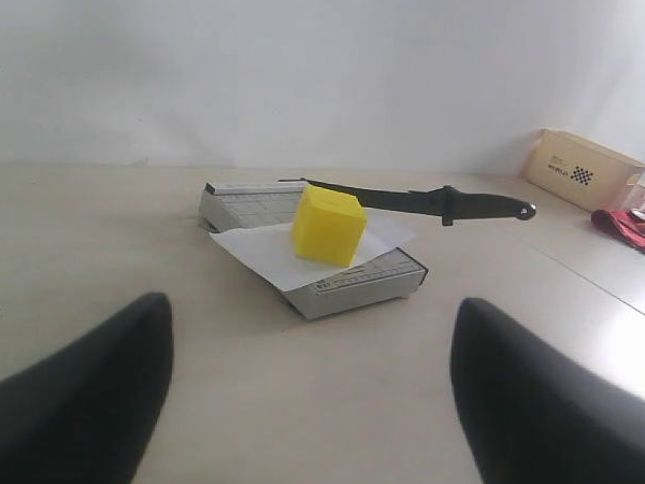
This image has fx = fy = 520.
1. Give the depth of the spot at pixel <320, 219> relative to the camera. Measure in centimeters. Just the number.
52.8
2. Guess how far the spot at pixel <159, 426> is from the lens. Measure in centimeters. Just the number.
36.3
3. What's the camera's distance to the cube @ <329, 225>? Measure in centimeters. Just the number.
53.2
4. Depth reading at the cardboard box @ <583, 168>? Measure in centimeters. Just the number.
135.9
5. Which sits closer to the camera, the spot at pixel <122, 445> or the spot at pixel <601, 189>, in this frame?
spot at pixel <122, 445>
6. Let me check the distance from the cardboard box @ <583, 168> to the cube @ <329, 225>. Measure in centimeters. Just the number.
107.9
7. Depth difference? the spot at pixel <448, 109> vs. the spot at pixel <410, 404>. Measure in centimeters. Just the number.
61.6
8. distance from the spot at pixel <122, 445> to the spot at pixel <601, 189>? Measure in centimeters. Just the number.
146.5
